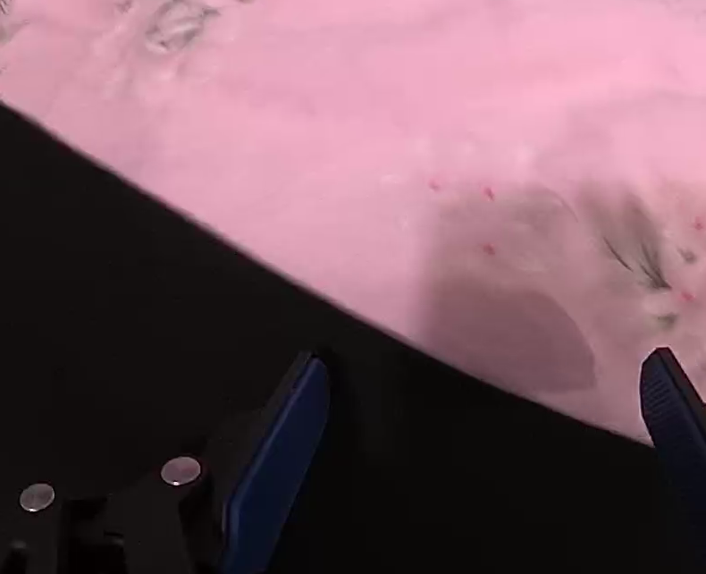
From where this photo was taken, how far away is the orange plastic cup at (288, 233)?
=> There isn't an orange plastic cup in this view.
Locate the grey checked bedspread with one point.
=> This photo doesn't show any grey checked bedspread.
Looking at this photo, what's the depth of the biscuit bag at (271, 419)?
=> This photo doesn't show any biscuit bag.
